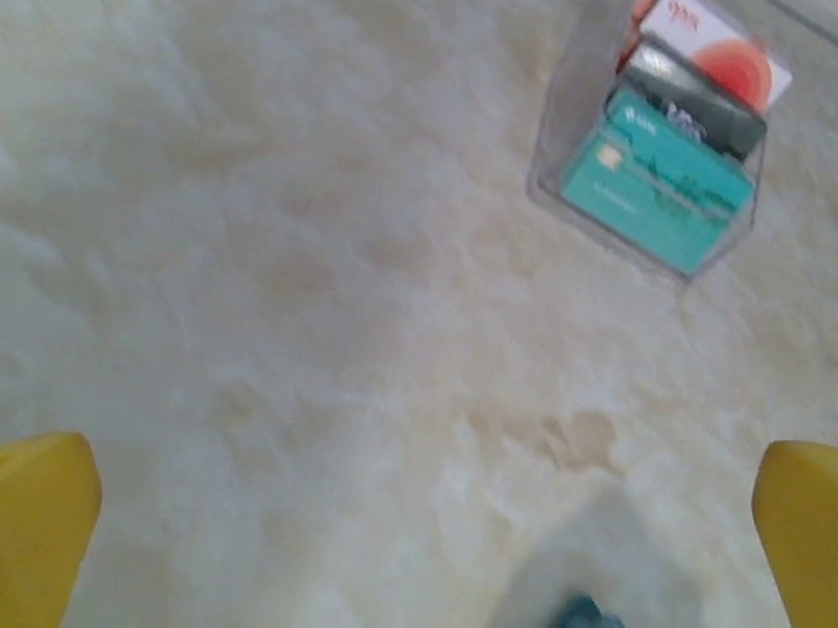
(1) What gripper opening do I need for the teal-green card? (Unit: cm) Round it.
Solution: 6 cm.
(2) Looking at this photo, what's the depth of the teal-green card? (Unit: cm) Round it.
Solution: 33 cm.
